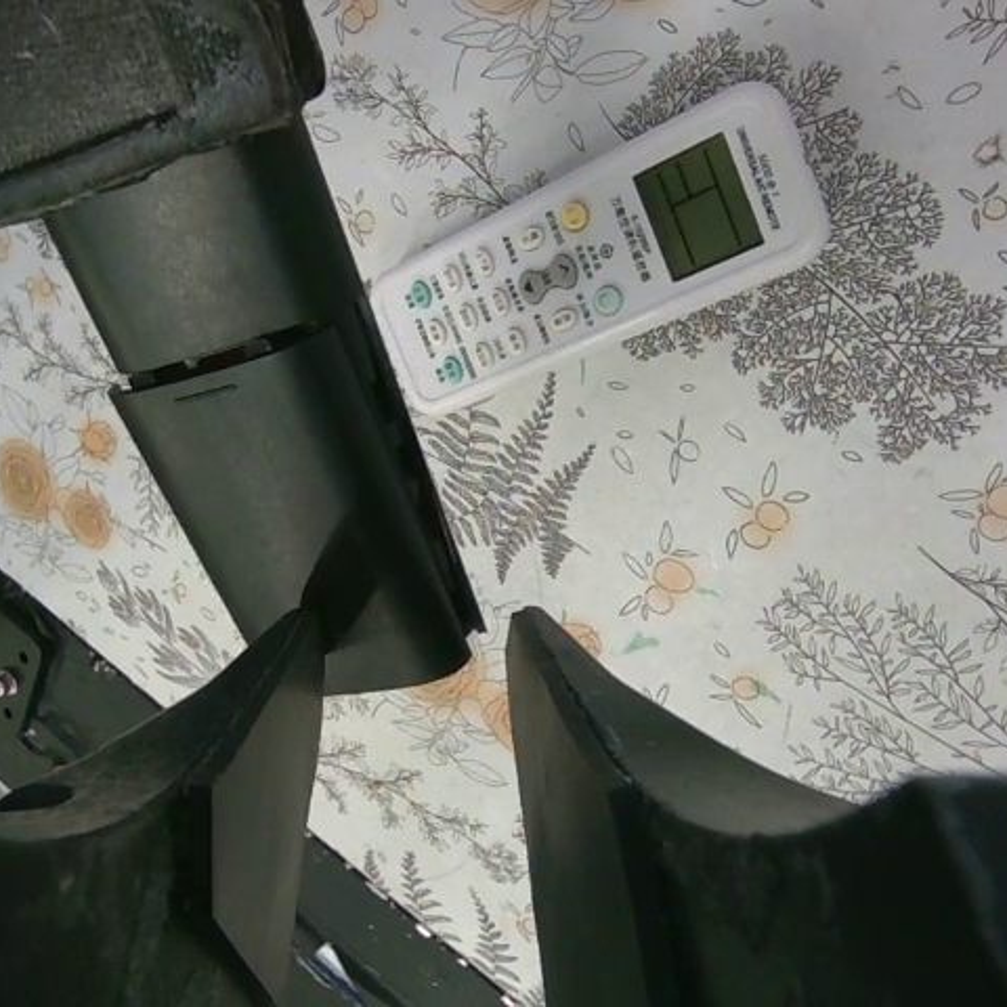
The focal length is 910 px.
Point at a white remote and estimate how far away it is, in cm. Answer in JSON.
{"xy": [687, 219], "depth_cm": 24.4}
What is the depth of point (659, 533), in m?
0.29
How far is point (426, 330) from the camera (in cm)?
28.4
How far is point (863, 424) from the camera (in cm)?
25.6
